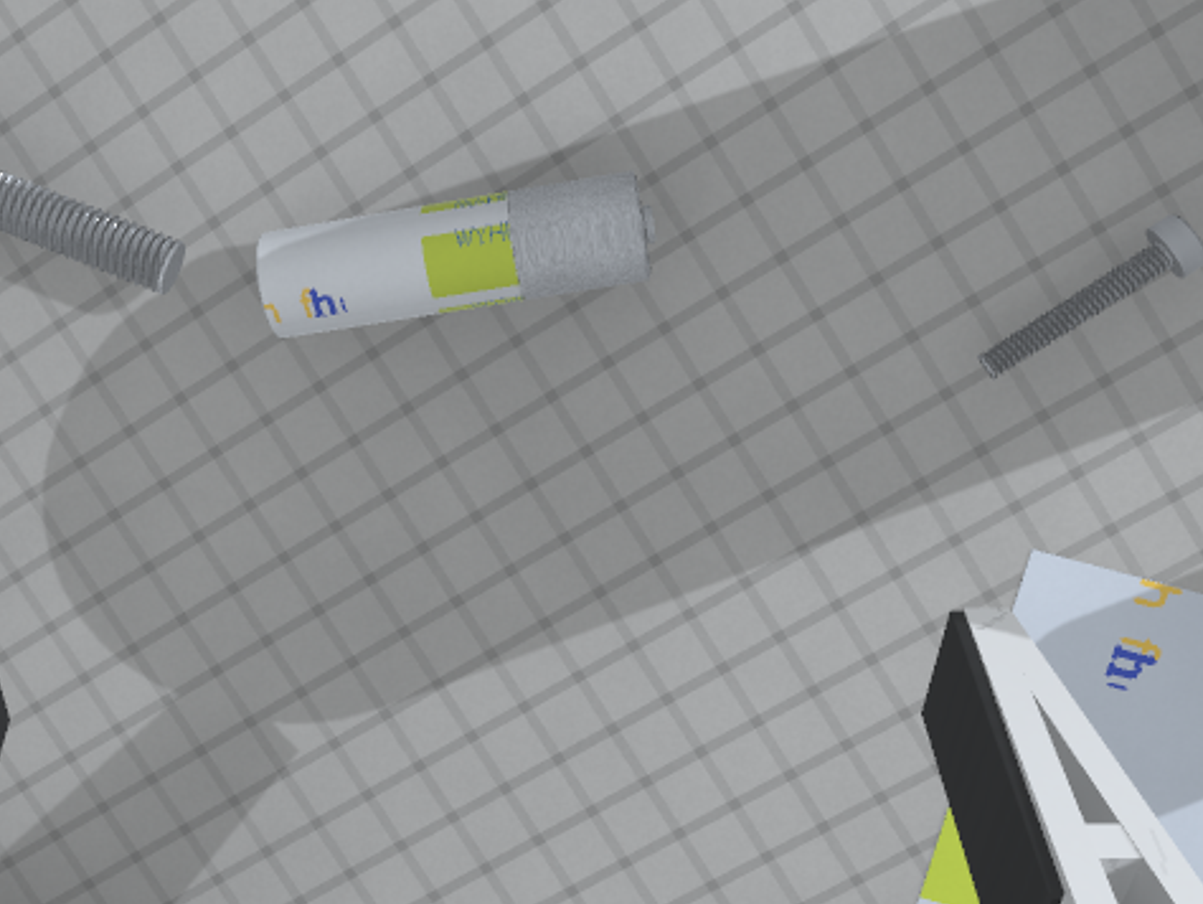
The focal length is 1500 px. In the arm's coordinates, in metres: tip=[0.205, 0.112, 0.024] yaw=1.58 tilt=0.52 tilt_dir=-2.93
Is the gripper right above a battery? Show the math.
Battery: at (455, 255)
Where the gripper would land: (523, 482)
Error right in the image ≈ -0.007 m
Error up in the image ≈ 0.032 m
Image right, in the arm's axes = (cos(yaw), sin(yaw)) = (cos(1.58), sin(1.58)) = (-0.009, 1.000)
Image up, in the arm's axes = (-sin(yaw), cos(yaw)) = (-1.000, -0.009)
Move = error right · image right + error up · image up = -0.007 · (-0.009, 1.000) + 0.032 · (-1.000, -0.009) = (-0.032, -0.007) m
Goal = tip + move = (0.205, 0.112) + (-0.032, -0.007) = (0.173, 0.105) m
Length of the move = √((-0.032)² + (-0.007)²) = 0.033 m
Lined up (within 0.02 m)? 0.033 ≥ 0.02, so no
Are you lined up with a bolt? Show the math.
Bolt: at (1153, 260)
Where the gripper would land: (523, 482)
Error right in the image ≈ 0.080 m
Error up in the image ≈ 0.031 m
Image right, in the arm's axes = (cos(yaw), sin(yaw)) = (cos(1.58), sin(1.58)) = (-0.009, 1.000)
Image up, in the arm's axes = (-sin(yaw), cos(yaw)) = (-1.000, -0.009)
Move = error right · image right + error up · image up = 0.080 · (-0.009, 1.000) + 0.031 · (-1.000, -0.009) = (-0.032, 0.080) m
Goal = tip + move = (0.205, 0.112) + (-0.032, 0.080) = (0.173, 0.192) m
Length of the move = √((-0.032)² + 0.080²) = 0.086 m
Lined up (within 0.02 m)? 0.086 ≥ 0.02, so no
